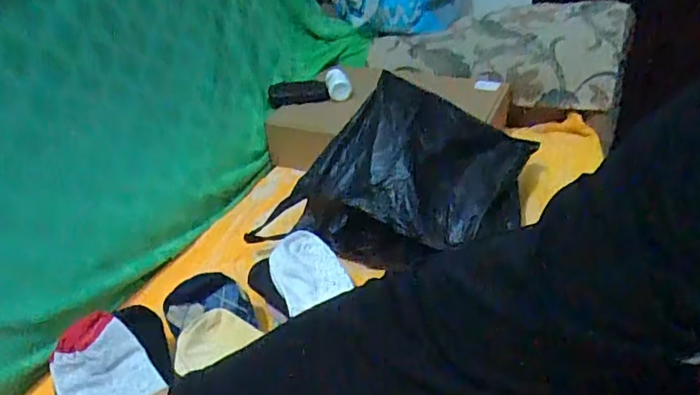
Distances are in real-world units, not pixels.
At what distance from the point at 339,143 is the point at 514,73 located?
0.45 meters

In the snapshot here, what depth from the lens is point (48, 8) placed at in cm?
64.8

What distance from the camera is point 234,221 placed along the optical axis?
2.755 ft

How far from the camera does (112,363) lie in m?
0.54

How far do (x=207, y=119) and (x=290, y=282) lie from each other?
38.0 cm

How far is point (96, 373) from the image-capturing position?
0.53 meters

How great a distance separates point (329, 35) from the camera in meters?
1.16

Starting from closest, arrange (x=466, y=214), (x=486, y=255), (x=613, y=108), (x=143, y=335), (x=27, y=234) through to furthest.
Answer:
(x=486, y=255)
(x=143, y=335)
(x=27, y=234)
(x=466, y=214)
(x=613, y=108)

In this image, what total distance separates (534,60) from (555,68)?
43mm

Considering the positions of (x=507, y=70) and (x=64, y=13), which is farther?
(x=507, y=70)

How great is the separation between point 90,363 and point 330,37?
0.83m

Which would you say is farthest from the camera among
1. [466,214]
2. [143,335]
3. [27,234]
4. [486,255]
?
[466,214]

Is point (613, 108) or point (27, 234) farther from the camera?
point (613, 108)

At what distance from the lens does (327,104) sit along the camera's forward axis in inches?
41.57

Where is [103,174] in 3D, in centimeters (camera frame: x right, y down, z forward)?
(-32.3, -3.1, 71.1)

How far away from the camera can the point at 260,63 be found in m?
1.05

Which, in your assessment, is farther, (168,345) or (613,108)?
(613,108)

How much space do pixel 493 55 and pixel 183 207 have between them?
64.0 centimetres

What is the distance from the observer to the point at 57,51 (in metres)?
0.66

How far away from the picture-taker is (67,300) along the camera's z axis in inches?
24.57

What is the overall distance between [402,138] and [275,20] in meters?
0.37

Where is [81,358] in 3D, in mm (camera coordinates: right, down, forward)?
(-262, 157, 527)

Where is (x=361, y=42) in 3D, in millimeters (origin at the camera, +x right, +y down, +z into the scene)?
(24, -329, 1180)
